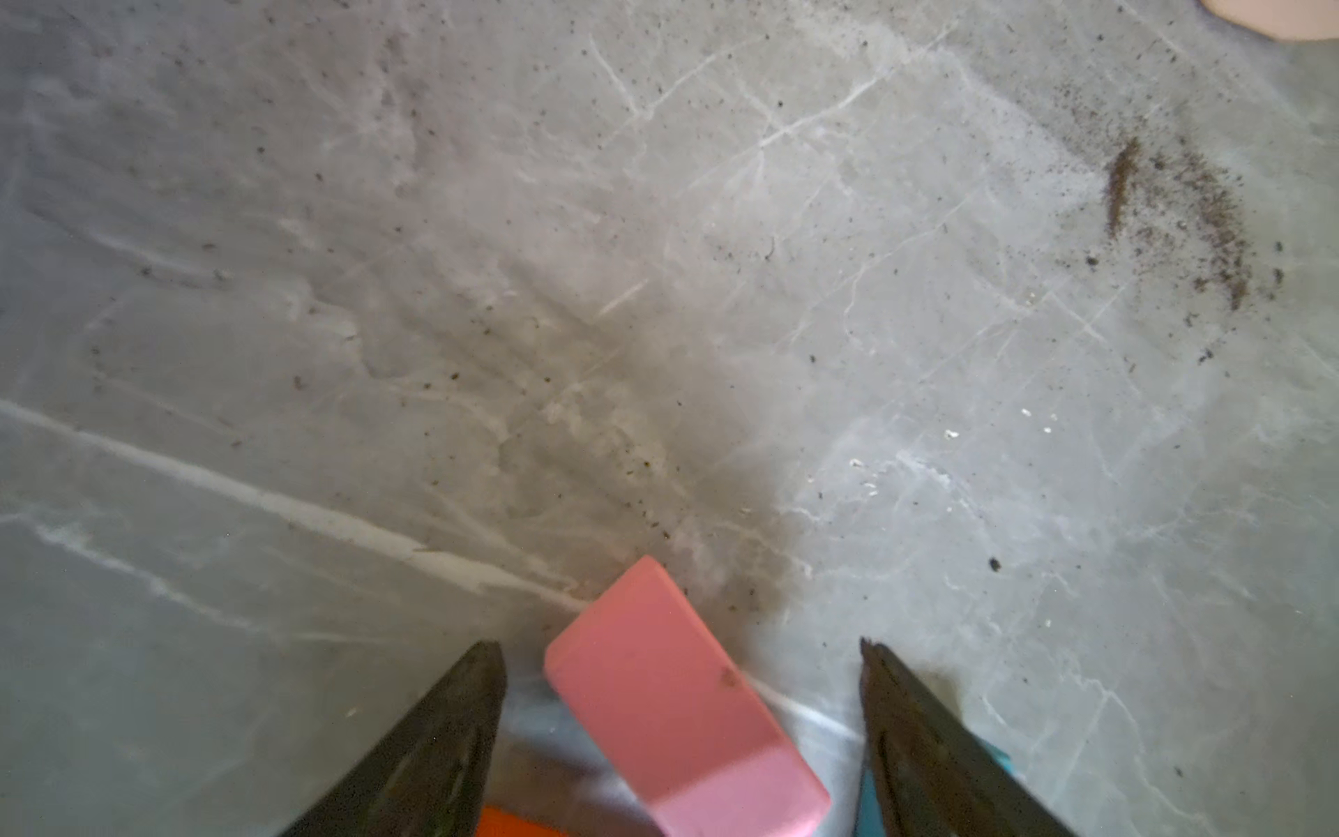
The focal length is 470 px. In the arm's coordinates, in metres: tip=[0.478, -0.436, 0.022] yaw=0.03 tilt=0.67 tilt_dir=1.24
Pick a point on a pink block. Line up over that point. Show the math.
Pink block: pixel (673, 704)
Spot straight below the gripper: (674, 669)
Offset right in the image ~ -0.002 m
Offset up in the image ~ -0.003 m
Image right, in the arm's axes = (cos(yaw), sin(yaw)) = (cos(0.03), sin(0.03)) = (1.000, 0.030)
Image up, in the arm's axes = (-sin(yaw), cos(yaw)) = (-0.030, 1.000)
Move = offset right * image right + offset up * image up = -0.002 * (1.000, 0.030) + (-0.003) * (-0.030, 1.000) = (-0.002, -0.003) m
New position = tip + move = (0.478, -0.436) + (-0.002, -0.003) = (0.476, -0.439) m
Length of the move = sqrt((-0.002)**2 + (-0.003)**2) = 0.004 m
Lined up before moving (within 0.02 m)? 0.004 < 0.02, so yes
